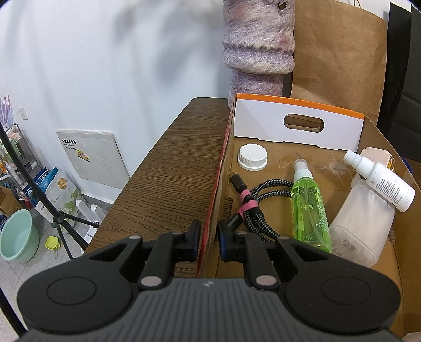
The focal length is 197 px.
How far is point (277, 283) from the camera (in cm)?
5.4
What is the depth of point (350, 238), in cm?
13.1
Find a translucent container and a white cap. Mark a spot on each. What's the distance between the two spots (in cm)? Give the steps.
Translucent container: at (360, 226), depth: about 13.1 cm
White cap: at (252, 157), depth: about 24.5 cm
Difference in the image plane: about 10.4 cm
Depth difference = 24.5 - 13.1 = 11.4 cm
Total distance = sqrt(difference in the image plane^2 + depth difference^2) = sqrt(10.4^2 + 11.4^2) = 15.4 cm
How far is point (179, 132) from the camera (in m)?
0.33
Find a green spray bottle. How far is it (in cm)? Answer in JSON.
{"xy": [310, 210], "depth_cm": 16.4}
